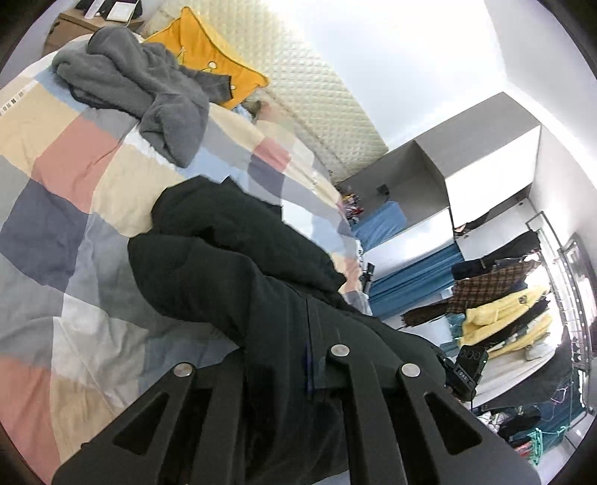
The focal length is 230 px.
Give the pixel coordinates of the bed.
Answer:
(75,193)

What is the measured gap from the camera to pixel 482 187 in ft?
4.215

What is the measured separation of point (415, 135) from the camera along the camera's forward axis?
145.1 centimetres

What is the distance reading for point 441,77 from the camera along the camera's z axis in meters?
1.054

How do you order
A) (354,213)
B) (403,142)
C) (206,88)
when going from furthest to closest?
(354,213)
(403,142)
(206,88)

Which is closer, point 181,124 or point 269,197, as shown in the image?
point 181,124

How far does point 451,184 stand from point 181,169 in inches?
61.09

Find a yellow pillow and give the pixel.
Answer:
[208,48]

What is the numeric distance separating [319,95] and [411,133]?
824mm

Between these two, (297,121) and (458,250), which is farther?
(458,250)

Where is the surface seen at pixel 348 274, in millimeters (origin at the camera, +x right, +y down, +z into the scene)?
(254, 133, 1082)

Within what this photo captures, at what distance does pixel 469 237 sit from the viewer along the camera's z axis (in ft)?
6.111

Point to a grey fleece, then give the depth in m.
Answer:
(141,85), 0.421 m

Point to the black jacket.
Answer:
(231, 254)

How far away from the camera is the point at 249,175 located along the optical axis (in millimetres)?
797

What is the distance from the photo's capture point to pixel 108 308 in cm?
26.7

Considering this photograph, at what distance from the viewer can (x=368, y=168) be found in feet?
5.431

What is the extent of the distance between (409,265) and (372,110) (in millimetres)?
1598

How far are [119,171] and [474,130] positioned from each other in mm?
1952

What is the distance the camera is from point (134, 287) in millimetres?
328

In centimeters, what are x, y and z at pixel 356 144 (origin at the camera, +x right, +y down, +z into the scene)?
(42.9, -71.0, 145.8)
